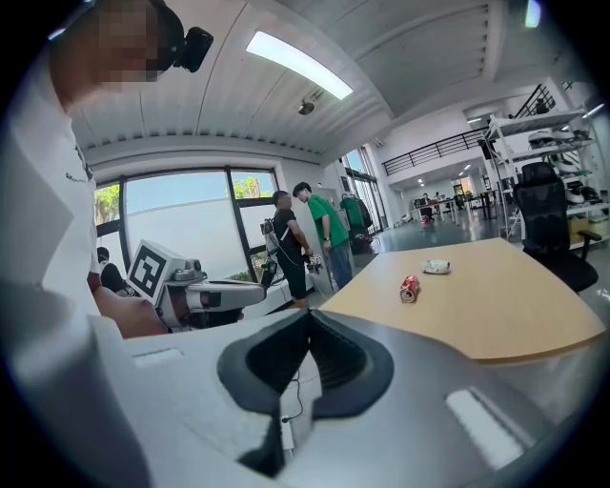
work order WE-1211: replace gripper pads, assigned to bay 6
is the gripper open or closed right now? the jaws look mostly closed, with their tips together or nearly so.
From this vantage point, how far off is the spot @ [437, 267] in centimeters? 53 centimeters
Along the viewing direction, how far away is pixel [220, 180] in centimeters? 200 centimeters
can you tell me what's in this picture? a wide fisheye view over a gripper in a bright workshop or office space, with a wooden table holding a couple of cans, a black office chair, shelves, and a few people near big windows.
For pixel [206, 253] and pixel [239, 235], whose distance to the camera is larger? pixel [239, 235]
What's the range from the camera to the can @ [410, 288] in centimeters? 46 centimeters
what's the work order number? it's WE-1211
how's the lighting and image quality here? it's brightly lit by windows and ceiling lights, with strong fisheye distortion, dark corners and a slightly soft look.
